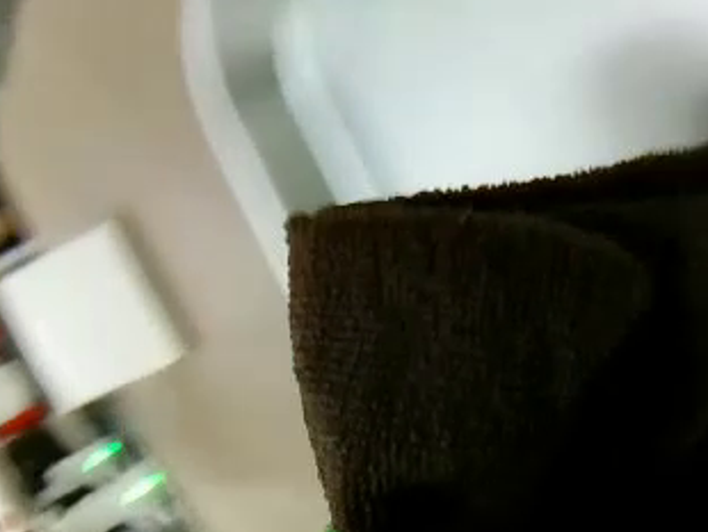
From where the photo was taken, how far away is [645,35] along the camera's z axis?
0.15 metres

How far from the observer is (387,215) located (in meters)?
0.12

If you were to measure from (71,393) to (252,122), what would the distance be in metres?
0.40

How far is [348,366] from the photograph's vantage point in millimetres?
120

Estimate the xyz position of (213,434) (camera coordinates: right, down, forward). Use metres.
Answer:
(-0.112, 0.133, 0.646)

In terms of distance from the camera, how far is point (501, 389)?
4.52 inches

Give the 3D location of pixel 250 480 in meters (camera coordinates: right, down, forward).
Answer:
(-0.079, 0.162, 0.612)

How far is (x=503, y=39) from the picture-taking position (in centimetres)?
18.2

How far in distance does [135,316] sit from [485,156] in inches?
15.82

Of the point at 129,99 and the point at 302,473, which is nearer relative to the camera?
the point at 129,99

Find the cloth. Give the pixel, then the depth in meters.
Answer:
(569,382), 0.115 meters

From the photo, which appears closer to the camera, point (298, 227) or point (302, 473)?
point (298, 227)

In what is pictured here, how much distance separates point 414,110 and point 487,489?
12.9cm

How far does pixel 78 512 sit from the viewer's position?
217.0 centimetres

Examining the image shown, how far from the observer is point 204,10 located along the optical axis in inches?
9.51

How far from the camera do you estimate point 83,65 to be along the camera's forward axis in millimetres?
462

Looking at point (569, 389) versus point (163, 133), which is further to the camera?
point (163, 133)

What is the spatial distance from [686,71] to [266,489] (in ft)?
1.66
